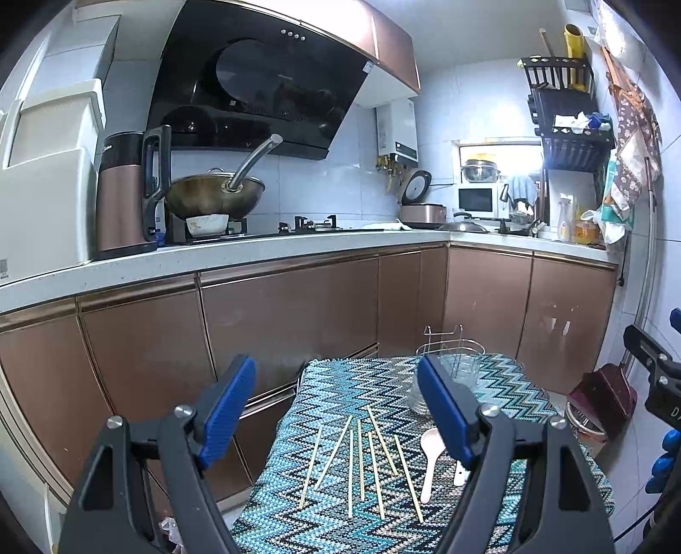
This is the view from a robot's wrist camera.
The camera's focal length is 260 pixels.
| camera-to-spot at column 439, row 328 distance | 131.3 centimetres |
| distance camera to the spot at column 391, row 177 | 170.5 centimetres |
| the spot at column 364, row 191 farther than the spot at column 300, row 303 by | 92.0 centimetres |
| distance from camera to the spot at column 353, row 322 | 80.6 centimetres |
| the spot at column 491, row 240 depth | 106.6 centimetres |
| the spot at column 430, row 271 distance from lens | 112.6 centimetres |
